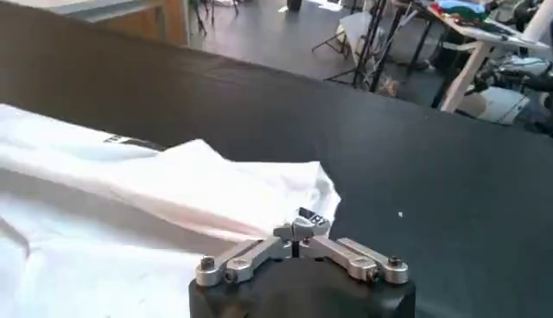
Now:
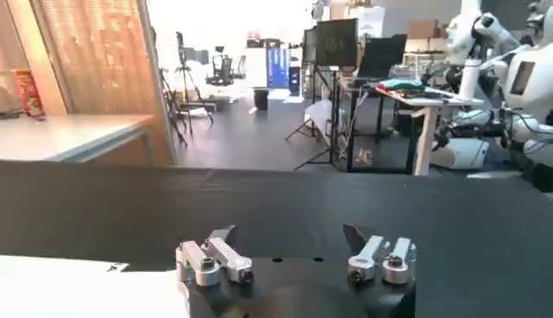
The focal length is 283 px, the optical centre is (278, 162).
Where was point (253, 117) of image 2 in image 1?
[282, 18]
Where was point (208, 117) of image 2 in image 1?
[233, 8]
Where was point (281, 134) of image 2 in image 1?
[308, 42]
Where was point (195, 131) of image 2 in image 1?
[217, 20]
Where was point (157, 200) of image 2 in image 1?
[159, 77]
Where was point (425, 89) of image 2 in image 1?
[486, 19]
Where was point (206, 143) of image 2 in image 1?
[227, 35]
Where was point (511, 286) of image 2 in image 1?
[502, 237]
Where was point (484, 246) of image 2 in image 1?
[489, 196]
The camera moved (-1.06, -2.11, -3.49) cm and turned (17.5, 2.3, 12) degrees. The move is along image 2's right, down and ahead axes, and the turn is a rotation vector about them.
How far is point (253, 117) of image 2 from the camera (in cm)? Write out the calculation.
Same point in image 1: (282, 18)
Lens distortion: small
Corrected for the turn = (282, 18) rotated by (-17.5, -2.3, -12) degrees = (252, 117)
Parallax in x = 252 - 253 = -1 px, too small to triangulate
Depth ≈ 477.5 cm
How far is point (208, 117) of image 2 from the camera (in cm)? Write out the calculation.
Same point in image 1: (233, 8)
Lens distortion: small
Corrected for the turn = (233, 8) rotated by (-17.5, -2.3, -12) degrees = (207, 118)
Parallax in x = 207 - 208 = -1 px, too small to triangulate
Depth ≈ 480.1 cm
